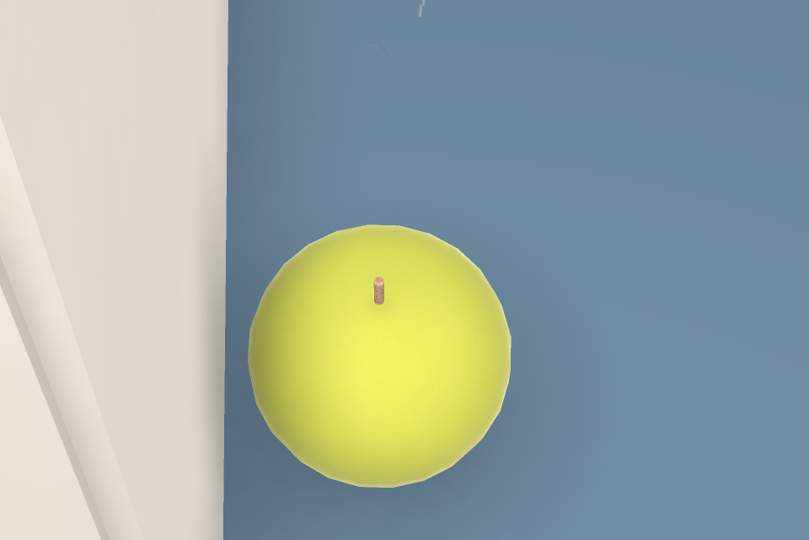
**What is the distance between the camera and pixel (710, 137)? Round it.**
Approx. 56 cm.

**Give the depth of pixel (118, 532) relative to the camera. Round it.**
Approx. 32 cm.

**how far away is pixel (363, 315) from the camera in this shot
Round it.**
Approx. 46 cm.

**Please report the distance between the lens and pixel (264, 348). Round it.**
Approx. 47 cm.

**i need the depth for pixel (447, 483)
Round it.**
Approx. 51 cm.

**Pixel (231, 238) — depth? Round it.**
Approx. 54 cm.

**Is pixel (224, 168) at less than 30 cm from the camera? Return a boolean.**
False

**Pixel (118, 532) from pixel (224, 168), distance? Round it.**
Approx. 24 cm.

